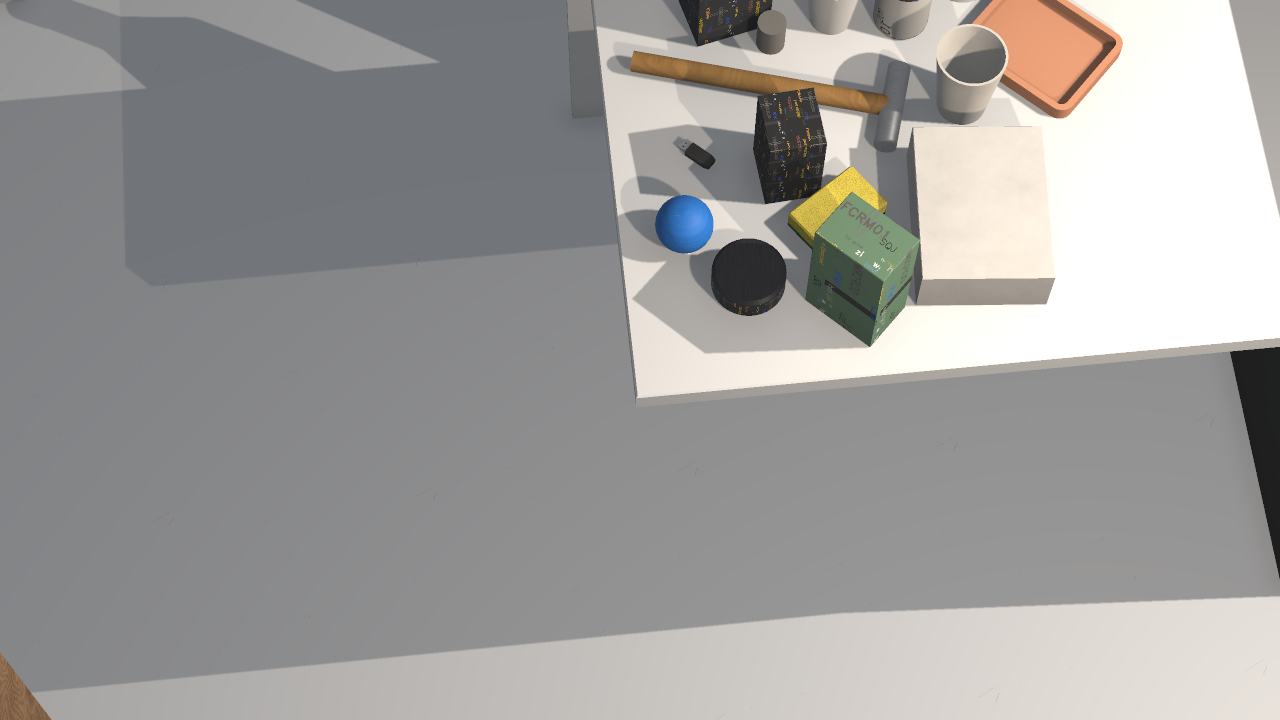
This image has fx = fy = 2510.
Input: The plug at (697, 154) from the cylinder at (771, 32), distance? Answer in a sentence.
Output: It comes to 17 centimeters.
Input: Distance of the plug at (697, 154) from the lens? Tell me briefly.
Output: Roughly 292 centimeters.
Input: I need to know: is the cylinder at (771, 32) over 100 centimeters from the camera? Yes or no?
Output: yes
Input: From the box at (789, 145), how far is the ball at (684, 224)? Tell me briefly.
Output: Around 15 centimeters.
